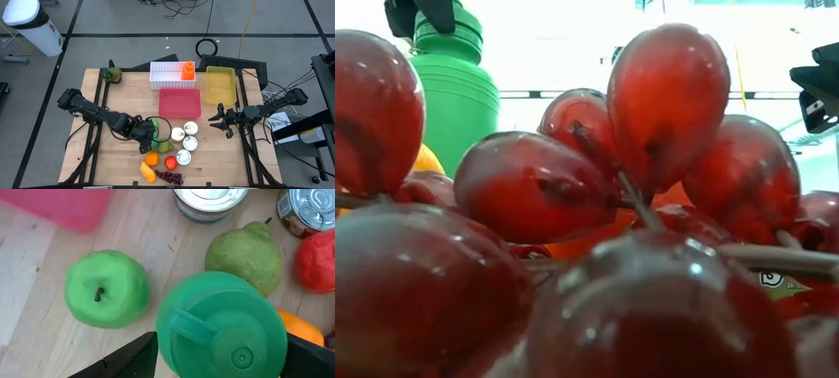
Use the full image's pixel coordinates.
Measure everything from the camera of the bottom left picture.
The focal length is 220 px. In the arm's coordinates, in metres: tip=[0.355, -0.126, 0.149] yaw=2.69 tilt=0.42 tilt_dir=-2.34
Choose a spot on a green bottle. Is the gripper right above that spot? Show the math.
Green bottle: at (222, 334)
Going straight down, the gripper lands at: (213, 338)
Error right in the picture ≈ -0.004 m
Error up in the picture ≈ 0.005 m
Picture right, in the arm's axes = (cos(yaw), sin(yaw)) = (cos(2.69), sin(2.69)) = (-0.900, 0.436)
Picture up, in the arm's axes = (-sin(yaw), cos(yaw)) = (-0.436, -0.900)
Move = error right × picture right + error up × picture up = -0.004 × (-0.900, 0.436) + 0.005 × (-0.436, -0.900) = (0.001, -0.006) m
Target = tip + move = (0.355, -0.126) + (0.001, -0.006) = (0.356, -0.132) m
Length of the move = √(0.001² + (-0.006)²) = 0.006 m
Lined up (within 0.02 m)? 0.006 < 0.02, so yes
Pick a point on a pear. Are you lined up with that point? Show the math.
Pear: at (244, 252)
Going straight down, the gripper lands at: (213, 338)
Error right in the picture ≈ 0.047 m
Error up in the picture ≈ 0.066 m
Picture right, in the arm's axes = (cos(yaw), sin(yaw)) = (cos(2.69), sin(2.69)) = (-0.900, 0.436)
Picture up, in the arm's axes = (-sin(yaw), cos(yaw)) = (-0.436, -0.900)
Move = error right × picture right + error up × picture up = 0.047 × (-0.900, 0.436) + 0.066 × (-0.436, -0.900) = (-0.071, -0.039) m
Target = tip + move = (0.355, -0.126) + (-0.071, -0.039) = (0.284, -0.165) m
Length of the move = √((-0.071)² + (-0.039)²) = 0.081 m
Lined up (within 0.02 m)? 0.081 ≥ 0.02, so no
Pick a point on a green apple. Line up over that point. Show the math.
Green apple: at (106, 297)
Going straight down, the gripper lands at: (213, 338)
Error right in the picture ≈ -0.072 m
Error up in the picture ≈ 0.025 m
Picture right, in the arm's axes = (cos(yaw), sin(yaw)) = (cos(2.69), sin(2.69)) = (-0.900, 0.436)
Picture up, in the arm's axes = (-sin(yaw), cos(yaw)) = (-0.436, -0.900)
Move = error right × picture right + error up × picture up = -0.072 × (-0.900, 0.436) + 0.025 × (-0.436, -0.900) = (0.054, -0.054) m
Target = tip + move = (0.355, -0.126) + (0.054, -0.054) = (0.409, -0.180) m
Length of the move = √(0.054² + (-0.054)²) = 0.076 m
Already lined up (within 0.02 m)? 0.076 ≥ 0.02, so no
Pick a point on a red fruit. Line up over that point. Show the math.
Red fruit: at (333, 260)
Going straight down, the gripper lands at: (213, 338)
Error right in the picture ≈ 0.137 m
Error up in the picture ≈ 0.062 m
Picture right, in the arm's axes = (cos(yaw), sin(yaw)) = (cos(2.69), sin(2.69)) = (-0.900, 0.436)
Picture up, in the arm's axes = (-sin(yaw), cos(yaw)) = (-0.436, -0.900)
Move = error right × picture right + error up × picture up = 0.137 × (-0.900, 0.436) + 0.062 × (-0.436, -0.900) = (-0.150, 0.004) m
Target = tip + move = (0.355, -0.126) + (-0.150, 0.004) = (0.205, -0.122) m
Length of the move = √((-0.150)² + 0.004²) = 0.150 m
Already lined up (within 0.02 m)? 0.150 ≥ 0.02, so no
